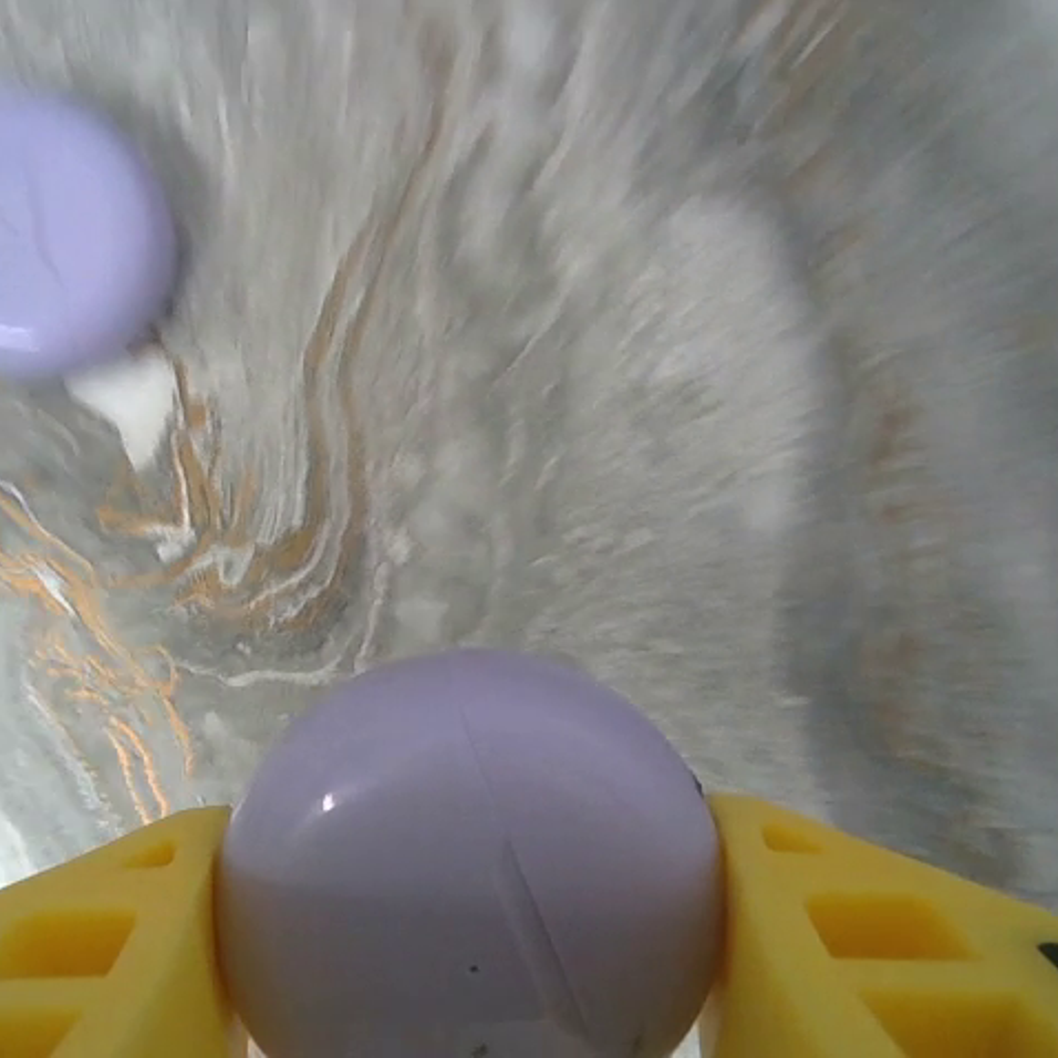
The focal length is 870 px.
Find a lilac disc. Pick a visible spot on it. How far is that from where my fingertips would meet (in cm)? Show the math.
Where the fingertips would meet: at (466, 854), depth ≈ 9.3 cm
Lilac disc: at (18, 222), depth ≈ 14.1 cm
Forward = object depth − fingertip depth = 14.1 − 9.3 = 4.8 cm
Right of the fingertips ≈ -7.3 cm
Down from the fingertips ≈ -8.6 cm
Total distance = √(forward² + right² + down²) = √(4.8² + (-7.3)² + (-8.6)²) = 12.3 cm
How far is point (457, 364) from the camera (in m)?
0.17
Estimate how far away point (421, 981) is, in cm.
7.3
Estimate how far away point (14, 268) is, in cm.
14.1
